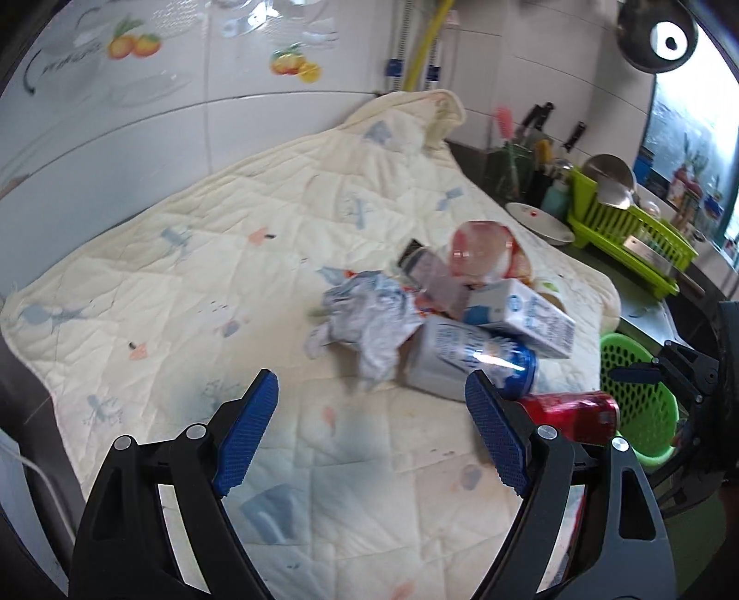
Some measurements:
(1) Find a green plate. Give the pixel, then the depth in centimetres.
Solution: I don't see a green plate.
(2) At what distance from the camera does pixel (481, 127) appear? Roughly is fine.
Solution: 64 cm
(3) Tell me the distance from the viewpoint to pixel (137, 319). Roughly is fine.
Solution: 24 cm
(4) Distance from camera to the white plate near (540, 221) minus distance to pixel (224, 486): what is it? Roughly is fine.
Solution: 56 cm
